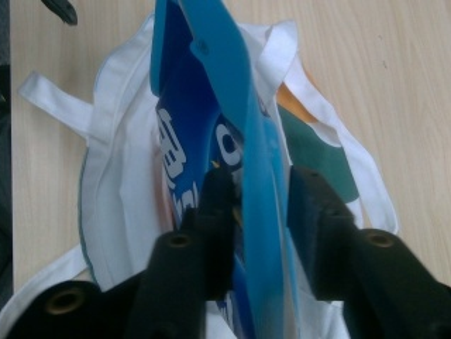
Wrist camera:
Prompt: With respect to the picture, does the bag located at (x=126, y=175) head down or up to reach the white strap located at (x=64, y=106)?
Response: Up.

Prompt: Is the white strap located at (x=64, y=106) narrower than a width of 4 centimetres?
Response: Yes.

